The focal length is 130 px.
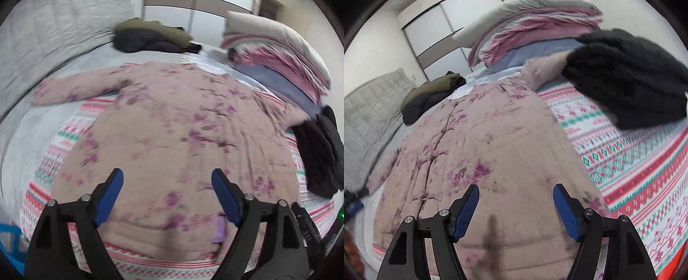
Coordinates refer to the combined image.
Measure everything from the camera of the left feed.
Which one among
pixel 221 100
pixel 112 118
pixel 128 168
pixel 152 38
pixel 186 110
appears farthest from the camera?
pixel 152 38

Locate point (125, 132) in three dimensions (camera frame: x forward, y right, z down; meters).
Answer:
(0.255, -0.092, -0.016)

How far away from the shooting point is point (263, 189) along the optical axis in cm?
23.2

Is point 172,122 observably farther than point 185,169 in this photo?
Yes

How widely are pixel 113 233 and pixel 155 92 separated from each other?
1.097ft

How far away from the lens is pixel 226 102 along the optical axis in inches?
15.22

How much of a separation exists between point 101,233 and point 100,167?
0.365ft

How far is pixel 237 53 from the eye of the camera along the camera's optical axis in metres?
0.53

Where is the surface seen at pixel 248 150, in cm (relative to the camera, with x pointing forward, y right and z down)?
(28.8, 18.8, 2.6)

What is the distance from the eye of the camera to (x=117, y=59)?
558mm

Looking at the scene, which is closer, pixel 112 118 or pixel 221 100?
pixel 112 118

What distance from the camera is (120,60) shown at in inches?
21.90

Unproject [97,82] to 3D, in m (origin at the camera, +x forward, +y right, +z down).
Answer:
(0.346, -0.238, -0.184)

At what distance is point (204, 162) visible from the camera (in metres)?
0.24

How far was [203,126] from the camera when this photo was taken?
30.6 cm

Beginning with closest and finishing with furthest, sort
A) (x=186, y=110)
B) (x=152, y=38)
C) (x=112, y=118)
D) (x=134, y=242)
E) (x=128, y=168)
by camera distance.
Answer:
(x=134, y=242)
(x=128, y=168)
(x=112, y=118)
(x=186, y=110)
(x=152, y=38)

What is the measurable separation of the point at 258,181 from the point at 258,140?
123mm

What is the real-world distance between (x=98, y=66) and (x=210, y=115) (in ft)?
1.80

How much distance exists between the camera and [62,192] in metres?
0.15

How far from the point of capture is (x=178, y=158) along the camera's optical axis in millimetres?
240

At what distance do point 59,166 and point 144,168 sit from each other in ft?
0.67

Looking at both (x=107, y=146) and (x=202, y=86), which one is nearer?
(x=107, y=146)

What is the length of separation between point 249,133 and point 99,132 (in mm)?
370
